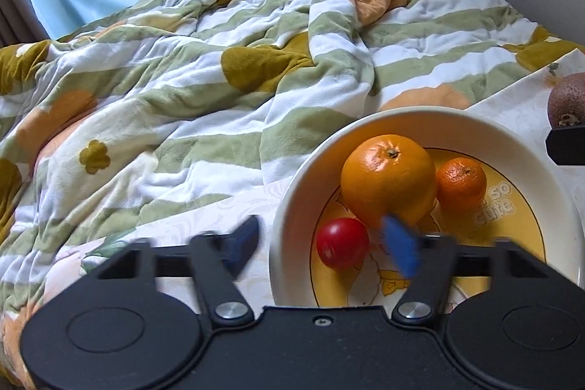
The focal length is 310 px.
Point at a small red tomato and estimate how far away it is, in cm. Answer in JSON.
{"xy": [342, 241], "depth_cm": 16.4}
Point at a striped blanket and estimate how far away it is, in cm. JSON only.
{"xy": [199, 95], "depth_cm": 51.7}
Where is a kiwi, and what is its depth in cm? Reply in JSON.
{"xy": [584, 97], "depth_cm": 10.2}
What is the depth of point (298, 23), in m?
0.63
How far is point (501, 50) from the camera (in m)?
0.49
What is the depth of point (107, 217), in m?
0.42
